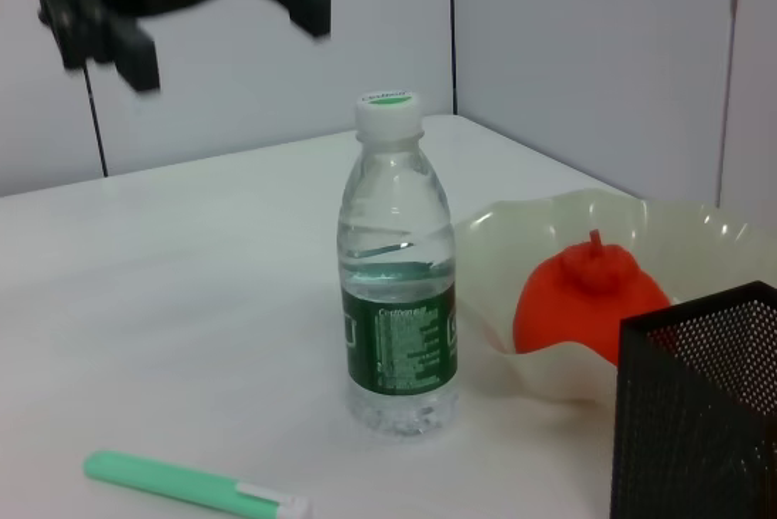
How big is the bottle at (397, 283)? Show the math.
True span ~ 17.6 cm
Endpoints: (392, 92), (401, 432)
Apparent span = sqrt((401 - 392)**2 + (432 - 92)**2) = 340 px
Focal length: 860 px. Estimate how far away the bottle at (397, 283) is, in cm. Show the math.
Distance = focal length * true span / apparent span = 860 * 17.6 / 340 = 44.5 cm
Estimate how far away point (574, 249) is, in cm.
48.3
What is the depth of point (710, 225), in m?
0.55
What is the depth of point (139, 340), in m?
0.57
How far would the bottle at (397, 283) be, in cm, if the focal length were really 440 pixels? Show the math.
Distance = focal length * true span / apparent span = 440 * 17.6 / 340 = 22.8 cm
